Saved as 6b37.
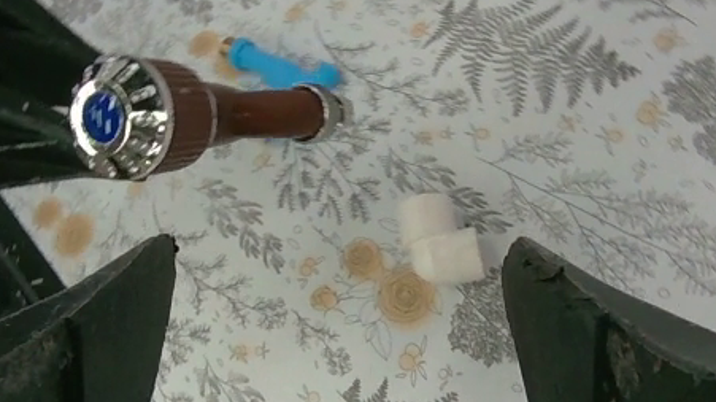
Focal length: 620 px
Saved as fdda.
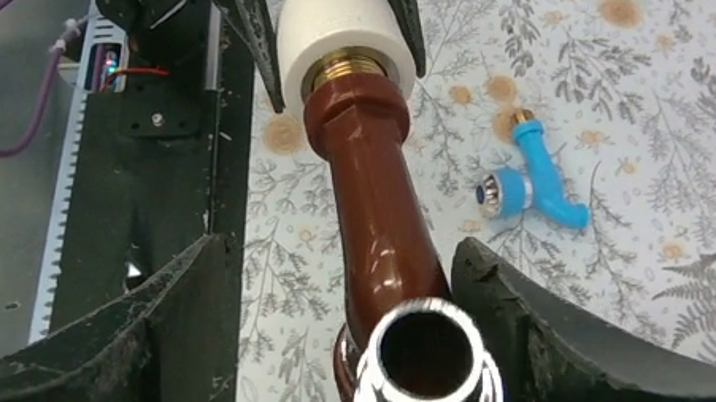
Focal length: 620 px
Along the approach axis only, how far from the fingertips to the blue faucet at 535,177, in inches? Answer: Looking down the gripper's axis, the fingertips are behind the blue faucet at 535,177 by 9.3 inches.
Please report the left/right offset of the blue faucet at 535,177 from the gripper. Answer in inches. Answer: The lateral offset of the blue faucet at 535,177 from the gripper fingertips is 6.2 inches to the right.
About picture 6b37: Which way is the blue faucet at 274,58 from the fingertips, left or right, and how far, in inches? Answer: Seen from the wrist camera, the blue faucet at 274,58 is offset from the fingertips by 2.1 inches to the left.
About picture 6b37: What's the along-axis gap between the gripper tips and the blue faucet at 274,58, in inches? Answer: The approach depth from the fingertips to the blue faucet at 274,58 is about 12.4 inches.
